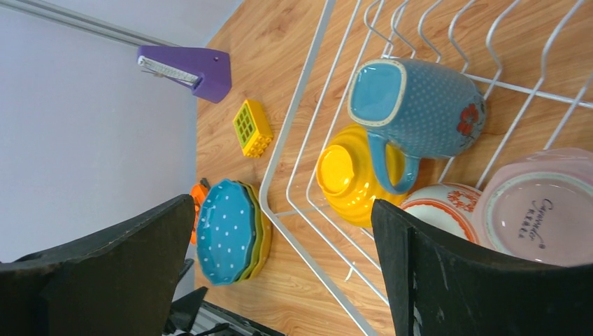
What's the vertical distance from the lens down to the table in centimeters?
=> 31.2
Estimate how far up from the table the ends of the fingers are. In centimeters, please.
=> 22.3
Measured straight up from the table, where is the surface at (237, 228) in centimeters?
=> 4.2
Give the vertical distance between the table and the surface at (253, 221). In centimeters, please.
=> 4.2
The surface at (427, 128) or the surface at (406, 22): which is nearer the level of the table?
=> surface at (406, 22)
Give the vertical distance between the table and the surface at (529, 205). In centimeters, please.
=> 14.0
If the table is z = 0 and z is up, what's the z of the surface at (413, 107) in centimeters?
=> 12.0
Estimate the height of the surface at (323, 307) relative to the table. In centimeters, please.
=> 0.0
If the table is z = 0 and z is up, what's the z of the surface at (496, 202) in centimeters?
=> 14.0
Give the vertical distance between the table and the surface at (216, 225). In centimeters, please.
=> 4.7
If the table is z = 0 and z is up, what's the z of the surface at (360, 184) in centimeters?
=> 6.8
